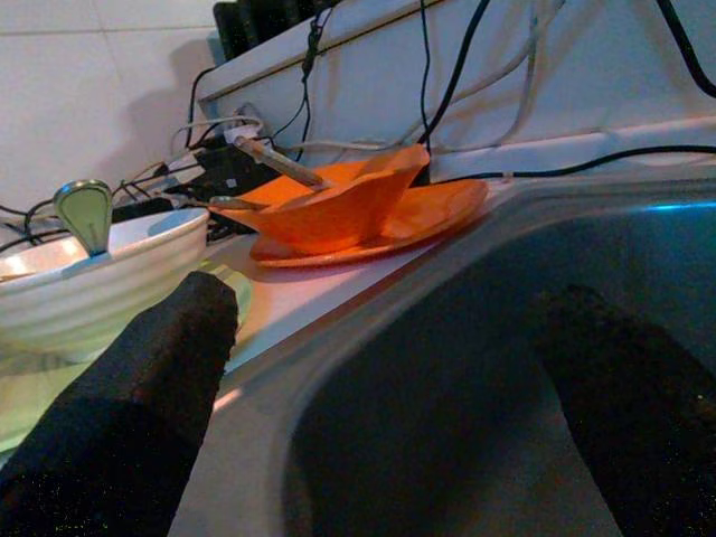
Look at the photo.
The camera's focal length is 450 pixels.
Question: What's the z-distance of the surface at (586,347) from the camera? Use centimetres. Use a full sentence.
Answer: The distance between the camera and the surface at (586,347) comes out to 8.4 centimeters.

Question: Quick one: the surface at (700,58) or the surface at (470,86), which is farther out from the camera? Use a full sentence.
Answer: Comparing the surface at (700,58) and the surface at (470,86), the more distant object is the surface at (470,86).

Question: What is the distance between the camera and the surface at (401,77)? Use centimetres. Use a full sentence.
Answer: The distance between the camera and the surface at (401,77) comes out to 51.7 centimeters.

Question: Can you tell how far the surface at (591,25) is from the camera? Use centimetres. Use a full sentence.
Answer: The surface at (591,25) sits 38.1 centimeters from the camera.

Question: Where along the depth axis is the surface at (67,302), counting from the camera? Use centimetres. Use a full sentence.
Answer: The distance between the camera and the surface at (67,302) comes out to 20.8 centimeters.

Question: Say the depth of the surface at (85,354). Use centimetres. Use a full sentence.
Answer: The range from the camera to the surface at (85,354) is 24.1 centimeters.

